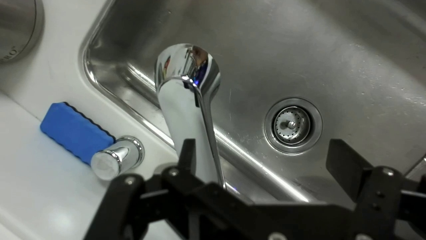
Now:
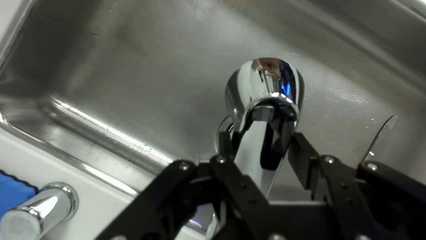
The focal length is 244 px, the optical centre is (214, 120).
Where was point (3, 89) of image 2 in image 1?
[95, 53]
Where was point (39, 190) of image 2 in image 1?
[116, 140]
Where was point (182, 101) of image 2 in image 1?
[238, 81]
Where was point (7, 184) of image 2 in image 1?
[94, 131]
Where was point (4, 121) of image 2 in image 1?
[95, 81]
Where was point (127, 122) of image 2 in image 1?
hidden
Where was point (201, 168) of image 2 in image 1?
on the gripper
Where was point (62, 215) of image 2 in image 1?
[132, 163]
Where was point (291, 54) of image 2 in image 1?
[356, 46]
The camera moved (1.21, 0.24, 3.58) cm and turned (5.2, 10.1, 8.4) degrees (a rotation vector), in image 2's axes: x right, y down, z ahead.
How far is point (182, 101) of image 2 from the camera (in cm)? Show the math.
Match in image 1: (238, 81)
Lens distortion: small
Without the rotation = (238, 81) rotated by (-5.2, -10.1, -8.4) degrees = (191, 104)
Shift in x = 191 - 182 = 9 px, too small to triangulate
Depth ~ 47.3 cm
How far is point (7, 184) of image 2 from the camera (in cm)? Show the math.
Match in image 1: (94, 131)
Lens distortion: small
Without the rotation = (94, 131) rotated by (-5.2, -10.1, -8.4) degrees = (38, 179)
Shift in x = 38 - 7 = 31 px
Pixels from centre = 38 - 214 = -176 px
Depth = (focal length * move right - pixels from centre * move ahead) / shift = (244 * 1.21 - (-176) * 3.58) / 31 = (295.24 - (-630.08)) / 31 = 925.32 / 31 = 29.8 cm
